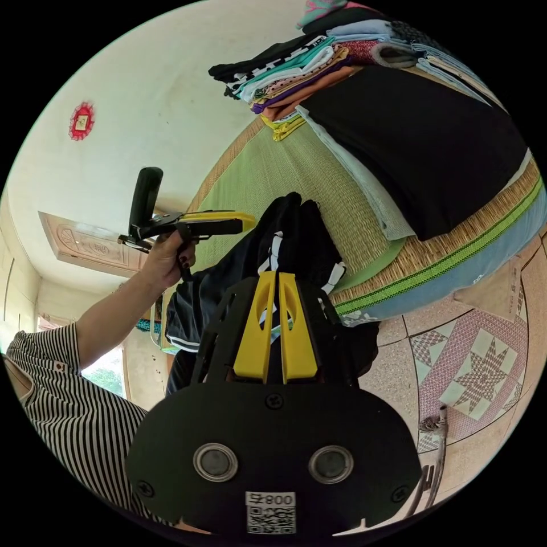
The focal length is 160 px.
Input: Is pixel column 355, row 293 less than 0.075 metres out from the lens? True or false?
Output: false
Input: I need to know: is pixel column 397, row 264 nearer the camera than pixel column 337, row 229 is? True or false?
Output: true
Input: More than 0.33 metres between the camera and pixel column 396, row 237? True or false?
Output: false
Input: How far is pixel column 355, row 293 to pixel column 397, row 264? Measure in metres. Leave out the unit.
Output: 0.058
Input: What's the distance from my viewpoint to pixel column 400, row 237? Measure in metres. Leave out the unit.
Output: 0.131
Input: How far away from the viewer does pixel column 348, row 245 sit? Measure in metres. Leave out the unit.
Output: 0.186
Input: Pixel column 399, row 229 — depth? Measure in metres. Leave out the unit.
Output: 0.124
